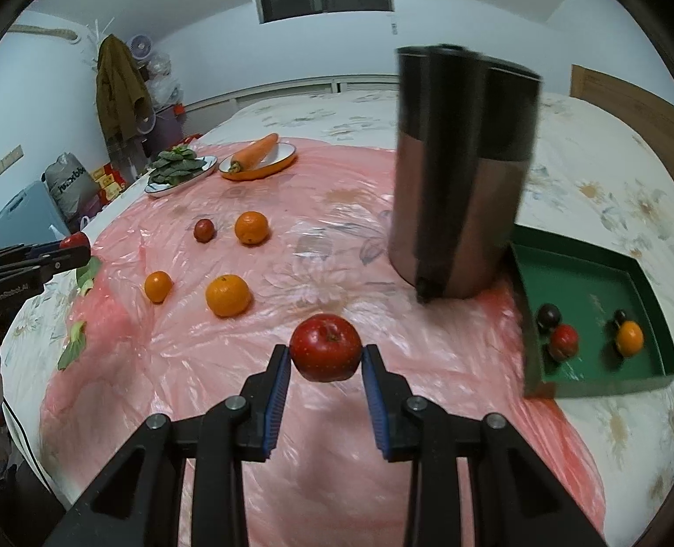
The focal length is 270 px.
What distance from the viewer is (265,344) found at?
0.22 meters

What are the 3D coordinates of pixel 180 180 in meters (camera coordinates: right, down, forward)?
(-0.340, -0.209, 0.496)

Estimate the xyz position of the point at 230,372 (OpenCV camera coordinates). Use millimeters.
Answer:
(-87, 81, 196)

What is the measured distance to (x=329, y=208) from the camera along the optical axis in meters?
0.38

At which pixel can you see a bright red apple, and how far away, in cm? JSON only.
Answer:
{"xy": [325, 347], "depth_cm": 10.5}

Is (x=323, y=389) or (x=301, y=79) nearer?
(x=323, y=389)

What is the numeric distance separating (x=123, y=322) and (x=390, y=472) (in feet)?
1.02

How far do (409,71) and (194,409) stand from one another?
0.31 metres

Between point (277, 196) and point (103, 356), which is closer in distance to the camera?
point (103, 356)

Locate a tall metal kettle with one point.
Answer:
(460,185)

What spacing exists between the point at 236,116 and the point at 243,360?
125.4cm

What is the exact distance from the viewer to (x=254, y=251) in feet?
1.07

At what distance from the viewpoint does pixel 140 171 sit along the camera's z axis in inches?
60.55

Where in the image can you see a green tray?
[640,277]

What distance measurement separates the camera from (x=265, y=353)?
8.41 inches

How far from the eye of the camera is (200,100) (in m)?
1.67

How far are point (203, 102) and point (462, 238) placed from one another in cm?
234.2

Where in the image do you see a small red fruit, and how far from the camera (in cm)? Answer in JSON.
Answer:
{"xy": [204, 230], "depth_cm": 34.2}

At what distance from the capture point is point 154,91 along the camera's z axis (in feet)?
4.43

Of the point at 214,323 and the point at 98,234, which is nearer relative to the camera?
the point at 214,323

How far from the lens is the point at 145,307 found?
0.26 metres
